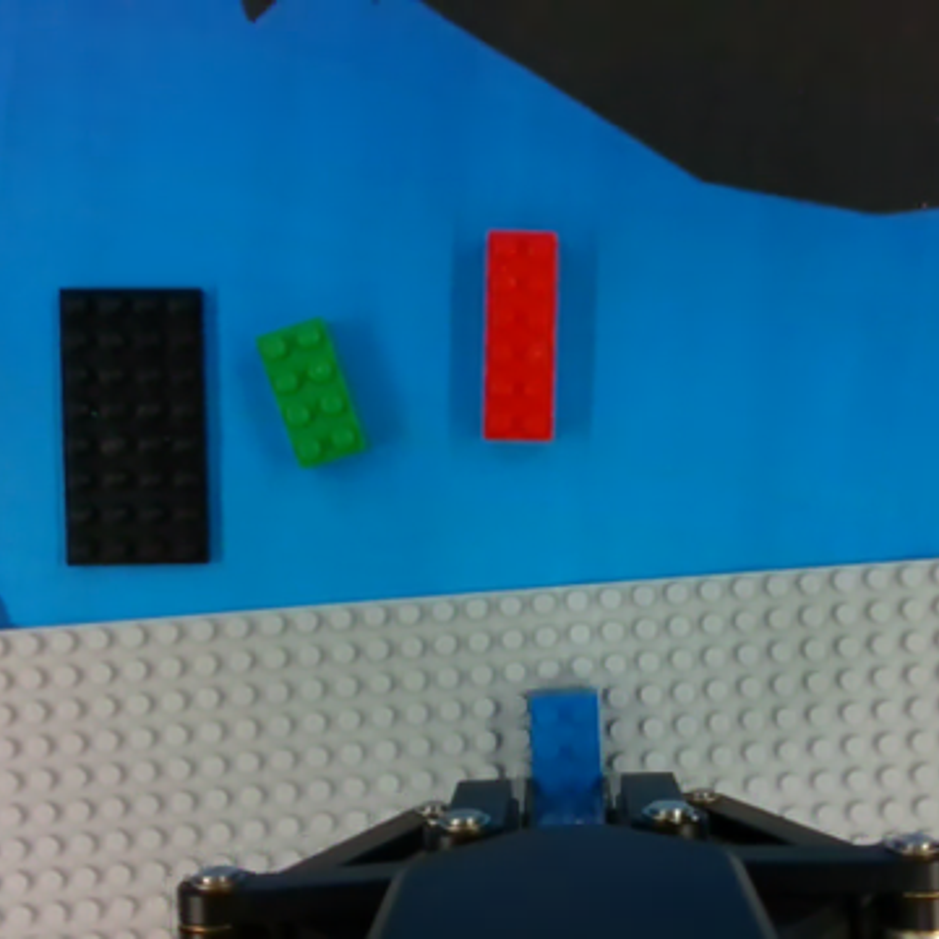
> Does the small green studded brick @ [298, 353] appear to the left or to the right of the long thin red plastic brick @ [520, 400] in the frame?
left
> Does the small green studded brick @ [298, 353] measure under 3.3 cm across?
yep
> Hey, can you tell me if the long thin red plastic brick @ [520, 400] is narrower than 4 cm?
yep
